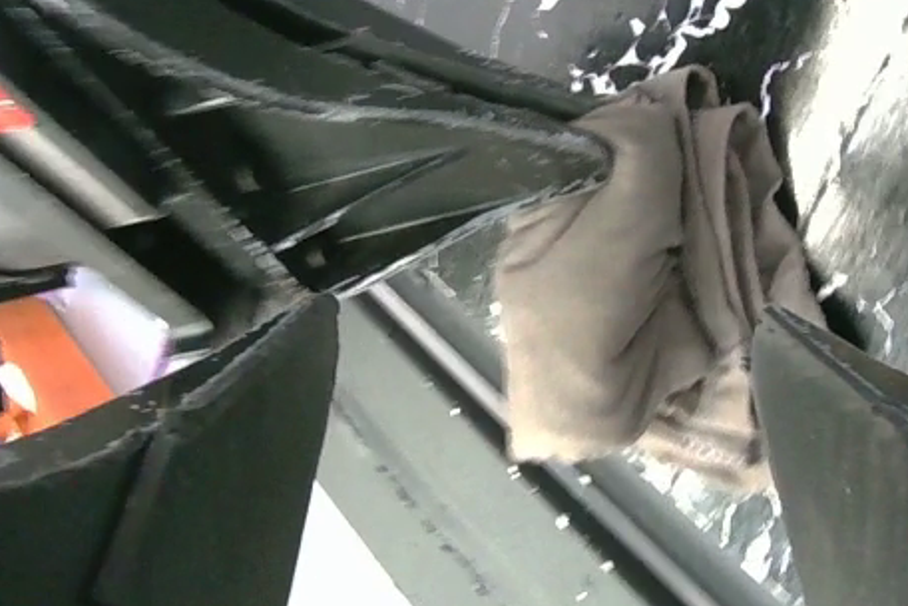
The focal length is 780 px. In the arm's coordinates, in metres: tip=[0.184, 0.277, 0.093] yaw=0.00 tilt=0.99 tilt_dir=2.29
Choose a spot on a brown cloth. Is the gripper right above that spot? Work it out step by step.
Brown cloth: pixel (634, 288)
Going straight down, the gripper lands at: (711, 263)
Offset right in the image ≈ -0.007 m
Offset up in the image ≈ -0.003 m
Image right, in the arm's axes = (cos(yaw), sin(yaw)) = (cos(0.00), sin(0.00)) = (1.000, 0.000)
Image up, in the arm's axes = (-sin(yaw), cos(yaw)) = (0.000, 1.000)
Move = offset right * image right + offset up * image up = -0.007 * (1.000, 0.000) + (-0.003) * (0.000, 1.000) = (-0.007, -0.003) m
New position = tip + move = (0.184, 0.277) + (-0.007, -0.003) = (0.177, 0.274) m
Length of the move = sqrt((-0.007)^2 + (-0.003)^2) = 0.008 m
Lined up (within 0.02 m)? 0.008 < 0.02, so yes
